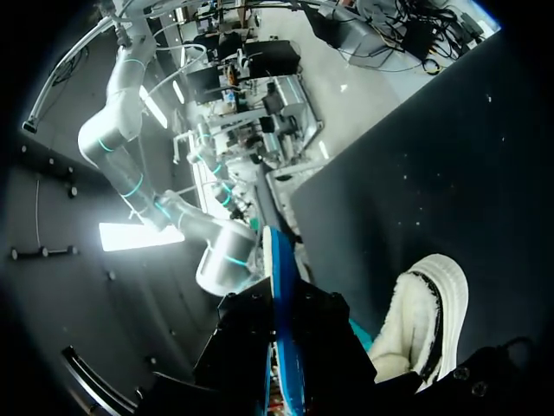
<question>Depth reading at the spot at [153, 156] (meters)?</question>
<answer>3.31</answer>
<question>How far away from the viewer does the spot at [402, 237] sit (meters)?</question>
<answer>0.19</answer>
<question>Quick one: the spot at [298, 139] or the spot at [385, 157], which is farther out from the camera?</question>
<answer>spot at [298, 139]</answer>
<question>Find which of the spot at [172, 257] and the spot at [345, 183] lies farther from the camera.</question>
<answer>spot at [172, 257]</answer>
<question>What's the distance from my viewpoint to the spot at [160, 295] (meters)?</question>
<answer>2.50</answer>
<question>Tell me how far it is between the spot at [298, 139] and the spot at [402, 237]. Report lengths in meters.</question>
<answer>2.21</answer>
